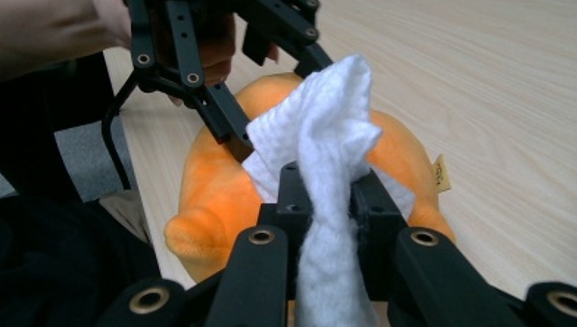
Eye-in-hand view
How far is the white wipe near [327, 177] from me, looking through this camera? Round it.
8 centimetres.

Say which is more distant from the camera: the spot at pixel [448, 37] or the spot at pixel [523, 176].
The spot at pixel [448, 37].

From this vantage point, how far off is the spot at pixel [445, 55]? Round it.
34 centimetres.

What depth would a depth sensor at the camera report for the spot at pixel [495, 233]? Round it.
19 centimetres.

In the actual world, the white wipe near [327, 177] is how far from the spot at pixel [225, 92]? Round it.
8 centimetres.

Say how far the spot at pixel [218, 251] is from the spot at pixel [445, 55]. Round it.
34 centimetres.

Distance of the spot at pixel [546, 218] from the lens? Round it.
19 centimetres.

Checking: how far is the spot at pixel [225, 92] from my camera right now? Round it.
15 centimetres.

